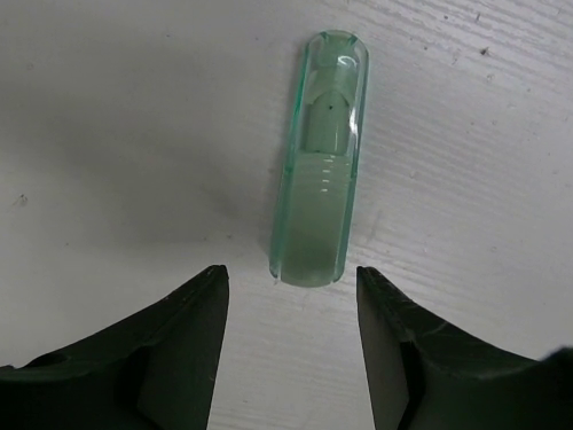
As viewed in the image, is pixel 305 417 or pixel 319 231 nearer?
pixel 319 231

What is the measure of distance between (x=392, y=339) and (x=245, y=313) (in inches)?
3.90

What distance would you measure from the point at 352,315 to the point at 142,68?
0.118 metres

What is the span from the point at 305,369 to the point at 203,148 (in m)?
0.101

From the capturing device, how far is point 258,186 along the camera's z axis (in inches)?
6.26

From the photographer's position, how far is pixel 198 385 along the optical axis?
11.4 centimetres

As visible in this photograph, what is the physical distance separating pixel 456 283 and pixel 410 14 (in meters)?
0.102

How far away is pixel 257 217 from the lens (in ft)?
0.534

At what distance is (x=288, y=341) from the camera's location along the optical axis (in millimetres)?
182

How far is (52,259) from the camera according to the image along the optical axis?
165 millimetres

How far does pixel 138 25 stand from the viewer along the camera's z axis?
14.0cm

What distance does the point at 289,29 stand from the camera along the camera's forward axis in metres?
0.142

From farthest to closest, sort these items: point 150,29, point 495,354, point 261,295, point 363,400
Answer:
point 363,400, point 261,295, point 150,29, point 495,354

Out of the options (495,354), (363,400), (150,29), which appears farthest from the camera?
(363,400)

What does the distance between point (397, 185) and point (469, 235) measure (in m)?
0.037

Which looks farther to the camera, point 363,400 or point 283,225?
point 363,400

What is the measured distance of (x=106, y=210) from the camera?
0.159m

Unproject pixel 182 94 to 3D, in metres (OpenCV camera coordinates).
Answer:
(-0.033, -0.039, 0.147)

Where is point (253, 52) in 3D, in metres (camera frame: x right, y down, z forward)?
(-0.010, -0.052, 0.144)

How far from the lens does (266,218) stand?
163mm

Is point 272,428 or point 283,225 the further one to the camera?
point 272,428

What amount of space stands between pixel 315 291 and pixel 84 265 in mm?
87

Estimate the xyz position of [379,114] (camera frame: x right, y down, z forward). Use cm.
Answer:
(3.2, -3.4, 15.3)
